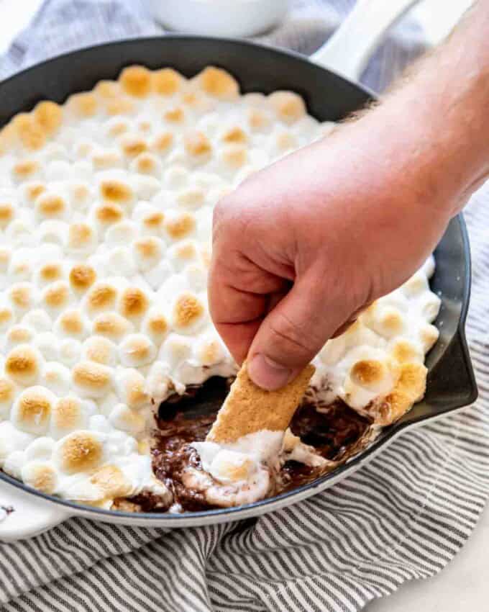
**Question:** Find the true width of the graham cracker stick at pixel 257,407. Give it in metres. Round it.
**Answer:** I'd say 0.03 metres.

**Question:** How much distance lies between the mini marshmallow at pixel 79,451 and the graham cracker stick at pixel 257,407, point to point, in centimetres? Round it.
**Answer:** Roughly 9 centimetres in a straight line.

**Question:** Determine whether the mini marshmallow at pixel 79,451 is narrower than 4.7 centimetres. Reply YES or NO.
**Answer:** YES

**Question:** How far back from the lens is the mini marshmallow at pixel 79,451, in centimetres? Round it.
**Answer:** 63 centimetres.

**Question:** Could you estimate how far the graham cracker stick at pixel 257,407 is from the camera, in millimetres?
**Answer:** 626 millimetres or so.

